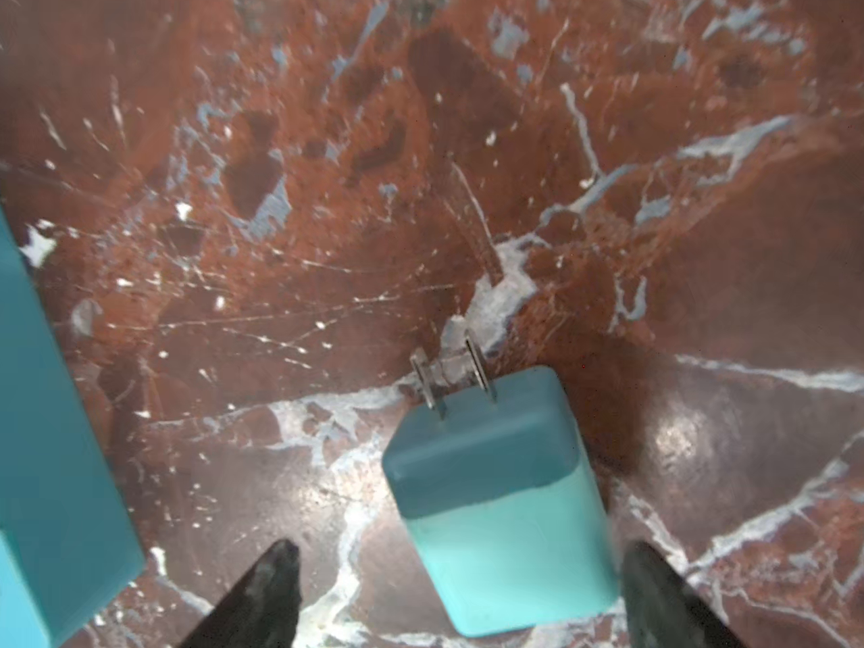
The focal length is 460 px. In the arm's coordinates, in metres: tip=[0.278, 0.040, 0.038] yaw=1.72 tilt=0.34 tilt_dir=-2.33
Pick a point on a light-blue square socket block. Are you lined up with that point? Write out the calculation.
Light-blue square socket block: at (487, 471)
Where the gripper would land: (453, 548)
Gap right in the picture ≈ 0.007 m
Gap up in the picture ≈ 0.017 m
Picture right, in the arm's axes = (cos(yaw), sin(yaw)) = (cos(1.72), sin(1.72)) = (-0.149, 0.989)
Picture up, in the arm's axes = (-sin(yaw), cos(yaw)) = (-0.989, -0.149)
Move = gap right × picture right + gap up × picture up = 0.007 × (-0.149, 0.989) + 0.017 × (-0.989, -0.149) = (-0.018, 0.004) m
Goal = tip + move = (0.278, 0.040) + (-0.018, 0.004) = (0.260, 0.044) m
Distance to move = √((-0.018)² + 0.004²) = 0.018 m
Lined up (within 0.02 m)? 0.018 < 0.02, so yes
